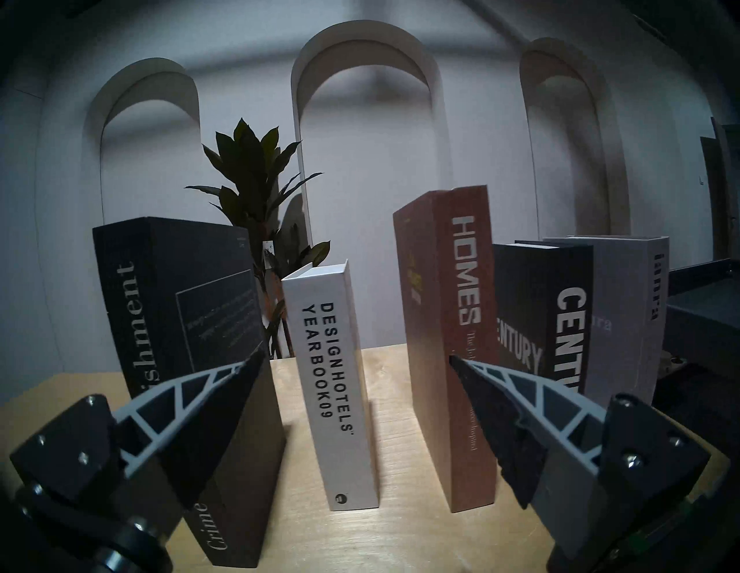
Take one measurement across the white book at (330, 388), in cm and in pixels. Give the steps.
Physical size ≈ 5.0 cm
Endpoints: (302, 393), (365, 384)
Size in pixels = √((365 − 302)² + (393 − 384)²) = 64 px
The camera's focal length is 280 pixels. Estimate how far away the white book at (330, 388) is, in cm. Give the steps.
Depth = focal length × physical size / size in pixels = 280 × 5.0 / 64 = 21.9 cm
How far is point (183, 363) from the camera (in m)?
0.160
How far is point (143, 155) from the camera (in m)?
1.457
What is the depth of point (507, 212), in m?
1.495
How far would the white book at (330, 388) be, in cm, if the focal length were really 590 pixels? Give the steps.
Depth = focal length × physical size / size in pixels = 590 × 5.0 / 64 = 46.1 cm
